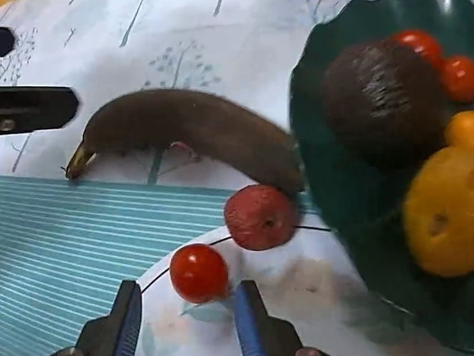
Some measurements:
> If claim one is that the cherry tomato near x=200, y=276 is narrower than the avocado and claim two is that the cherry tomato near x=200, y=276 is wider than the avocado, which is accurate, claim one or claim two?
claim one
> Scanning the photo bottom row first and moving up, which gets encountered earlier, the avocado or the yellow fruit near x=462, y=199?
the yellow fruit
> An instruction says 'move ___ from the cherry tomato near x=200, y=276 to reach the avocado' in the camera's view. Which word would make it wrong, right or left?
left
> Which would take more wrapping paper to cover completely, the cherry tomato near x=200, y=276 or the avocado?
the avocado
> If the yellow fruit near x=462, y=199 and the cherry tomato near x=200, y=276 were slid sideways until both sat on one line of sight from the camera, which would block the view of the other, the cherry tomato near x=200, y=276 or the yellow fruit near x=462, y=199?
the yellow fruit
> If the avocado swapped spots with whatever lies at the centre of the frame, would the centre item head left or right?
right
